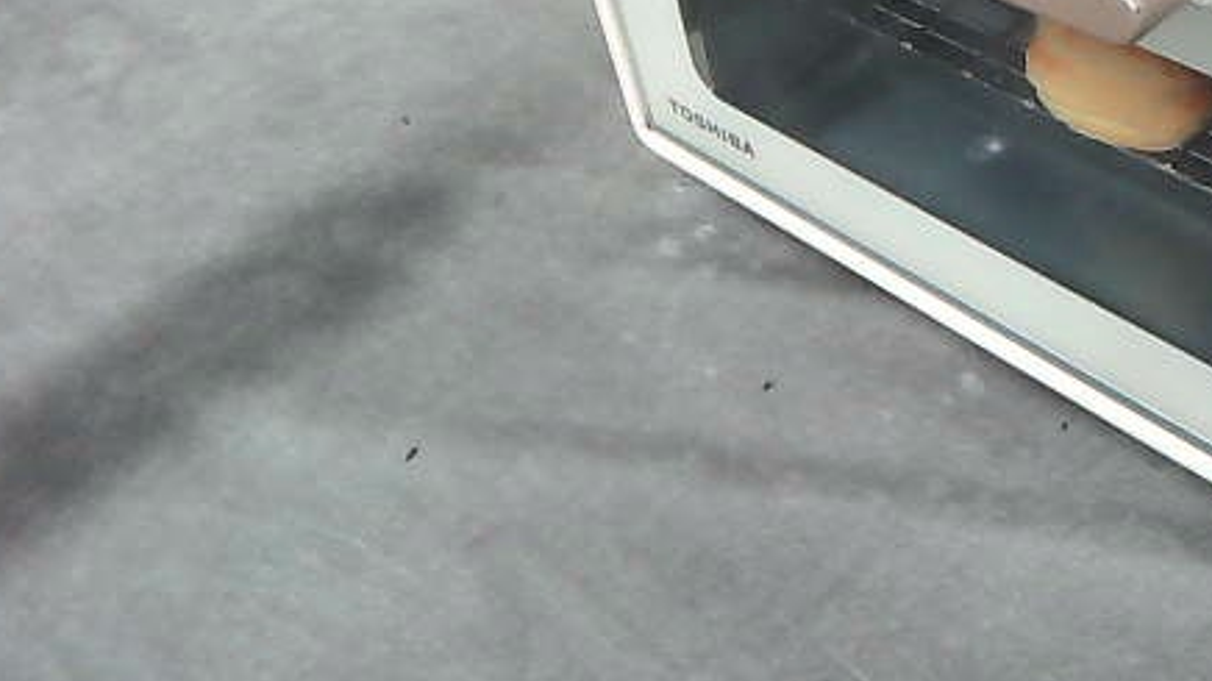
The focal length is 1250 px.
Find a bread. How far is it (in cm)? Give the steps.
Position in the image: (1129, 95)
Endpoints: (1028, 57), (1203, 127)
Size in the image = sqrt((1203 - 1028)^2 + (127 - 57)^2) = 188 px
Actual size: about 4.7 cm
Distance = focal length * actual size / size in the image = 1250 * 4.7 / 188 = 31.2 cm
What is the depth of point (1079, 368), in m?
0.376
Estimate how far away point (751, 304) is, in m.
0.441
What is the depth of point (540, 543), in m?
0.396
